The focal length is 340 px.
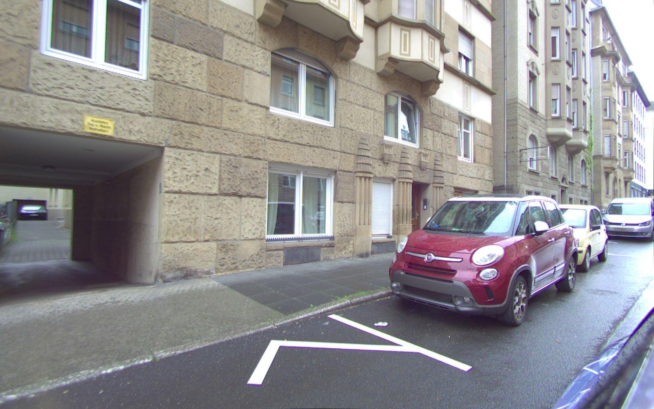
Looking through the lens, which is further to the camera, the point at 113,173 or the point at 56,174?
the point at 56,174

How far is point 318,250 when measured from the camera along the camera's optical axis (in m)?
8.15

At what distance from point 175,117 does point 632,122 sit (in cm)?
4842

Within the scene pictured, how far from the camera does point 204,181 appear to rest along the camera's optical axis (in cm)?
629

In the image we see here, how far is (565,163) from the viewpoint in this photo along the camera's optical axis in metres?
21.5

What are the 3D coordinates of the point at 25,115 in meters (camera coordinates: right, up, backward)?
(-4.10, 1.13, -4.67)

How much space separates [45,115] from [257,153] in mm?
3420

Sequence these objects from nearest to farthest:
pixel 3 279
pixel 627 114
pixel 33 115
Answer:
pixel 33 115 < pixel 3 279 < pixel 627 114

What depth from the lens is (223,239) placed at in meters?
6.56

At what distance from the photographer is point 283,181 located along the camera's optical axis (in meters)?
11.2

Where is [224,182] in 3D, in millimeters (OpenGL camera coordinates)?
(-1902, 338, -6536)

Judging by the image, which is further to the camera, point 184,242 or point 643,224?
point 643,224

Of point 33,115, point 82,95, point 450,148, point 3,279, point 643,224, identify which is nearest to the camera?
point 33,115

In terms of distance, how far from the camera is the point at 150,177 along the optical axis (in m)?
6.58

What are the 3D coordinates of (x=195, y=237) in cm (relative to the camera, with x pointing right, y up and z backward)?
(-232, -65, -618)

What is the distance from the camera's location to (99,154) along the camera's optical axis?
7.03 metres

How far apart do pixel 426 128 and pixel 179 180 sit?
321 inches

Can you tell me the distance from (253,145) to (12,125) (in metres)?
3.67

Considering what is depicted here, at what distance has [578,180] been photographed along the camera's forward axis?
23.3 meters

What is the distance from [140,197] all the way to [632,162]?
1898 inches

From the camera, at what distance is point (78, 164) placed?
8712 millimetres

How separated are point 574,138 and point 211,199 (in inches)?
957

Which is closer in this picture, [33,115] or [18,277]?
[33,115]
